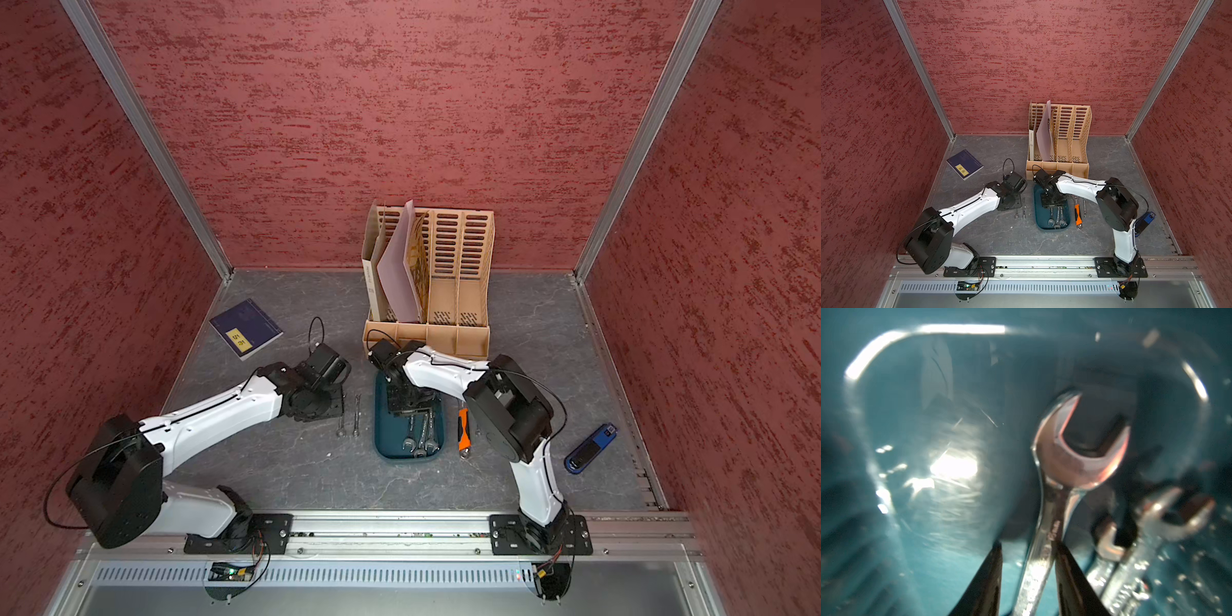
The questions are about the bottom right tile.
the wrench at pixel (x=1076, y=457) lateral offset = right by 0.018 meters
